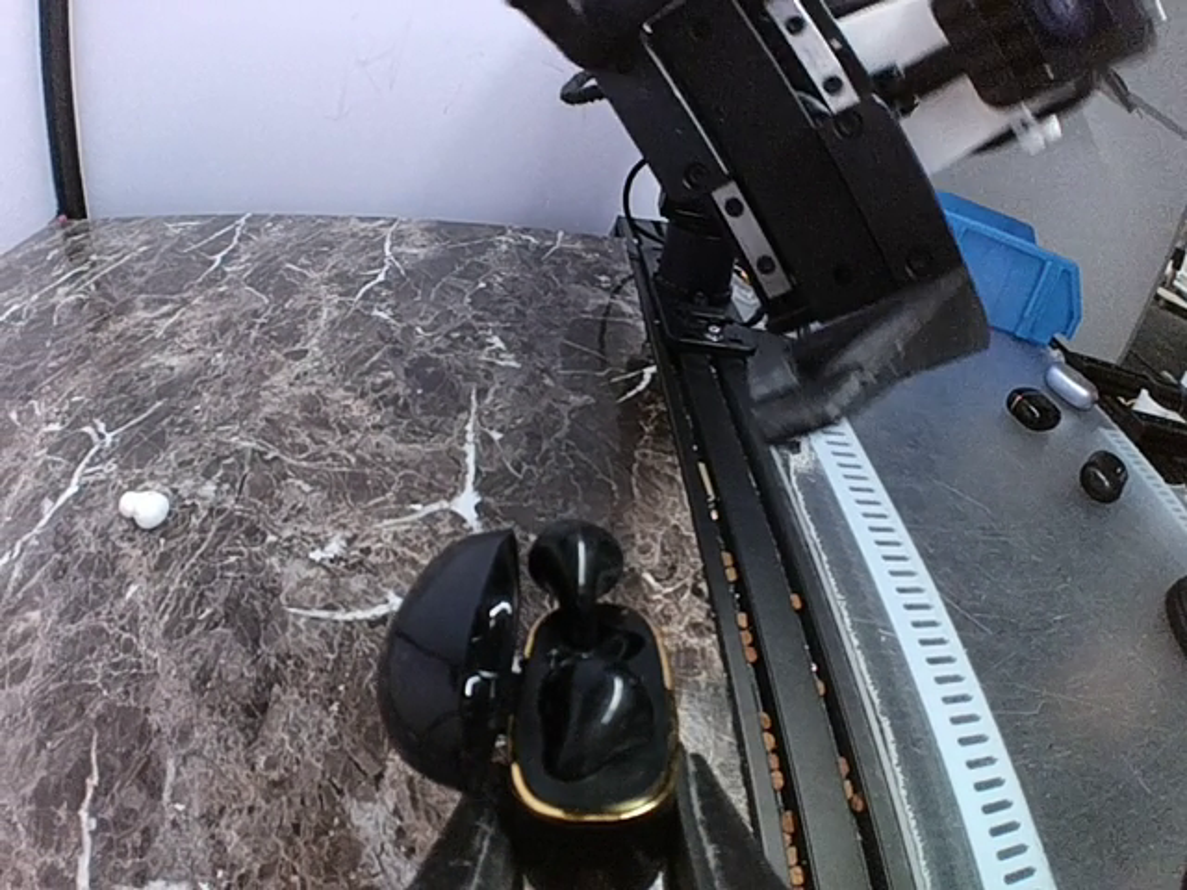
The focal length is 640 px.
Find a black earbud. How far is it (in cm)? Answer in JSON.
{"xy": [575, 557], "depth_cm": 10.6}
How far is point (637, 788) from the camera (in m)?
0.067
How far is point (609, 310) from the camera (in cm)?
49.2
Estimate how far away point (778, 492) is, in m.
0.336
